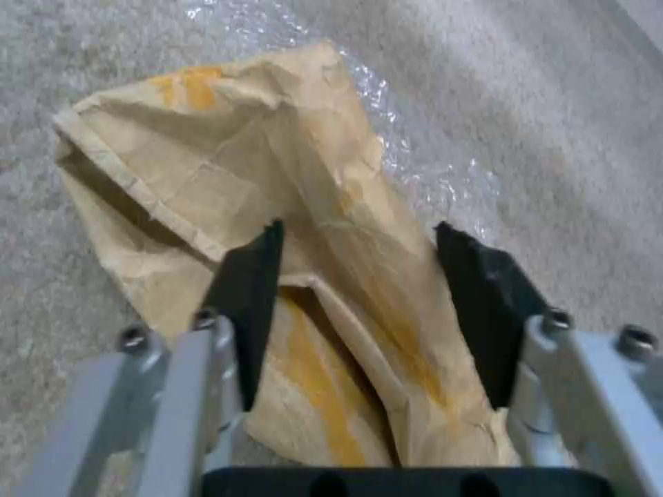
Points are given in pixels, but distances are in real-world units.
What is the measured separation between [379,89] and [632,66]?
1.222ft

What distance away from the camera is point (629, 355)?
71 millimetres

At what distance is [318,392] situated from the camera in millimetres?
142

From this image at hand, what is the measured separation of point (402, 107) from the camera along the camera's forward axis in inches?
9.04

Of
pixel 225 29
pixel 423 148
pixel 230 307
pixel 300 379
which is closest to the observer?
pixel 230 307

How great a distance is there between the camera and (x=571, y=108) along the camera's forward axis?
31.9cm

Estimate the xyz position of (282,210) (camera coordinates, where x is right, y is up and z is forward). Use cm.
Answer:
(-1.9, 1.1, 13.2)

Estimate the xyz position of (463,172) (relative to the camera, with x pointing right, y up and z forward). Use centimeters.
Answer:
(9.4, 4.1, 23.8)

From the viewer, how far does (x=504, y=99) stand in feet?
0.917

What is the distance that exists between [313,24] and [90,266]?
16.5cm

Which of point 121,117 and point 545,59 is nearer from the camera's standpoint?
point 121,117

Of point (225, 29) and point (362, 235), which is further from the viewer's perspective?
point (225, 29)

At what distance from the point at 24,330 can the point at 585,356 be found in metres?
0.174

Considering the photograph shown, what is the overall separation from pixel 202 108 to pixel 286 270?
0.055 m

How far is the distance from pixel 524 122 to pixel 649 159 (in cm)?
19.0

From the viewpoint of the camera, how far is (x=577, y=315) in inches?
9.78

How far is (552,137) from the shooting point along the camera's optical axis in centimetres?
29.4

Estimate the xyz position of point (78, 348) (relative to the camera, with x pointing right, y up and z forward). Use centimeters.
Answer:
(-9.7, -2.9, 12.8)

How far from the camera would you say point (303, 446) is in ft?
0.450

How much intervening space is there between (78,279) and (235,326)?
0.302ft

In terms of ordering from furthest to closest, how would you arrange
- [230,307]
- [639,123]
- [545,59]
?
1. [639,123]
2. [545,59]
3. [230,307]

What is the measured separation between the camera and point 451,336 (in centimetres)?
13.5

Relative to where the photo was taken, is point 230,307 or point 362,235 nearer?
point 230,307
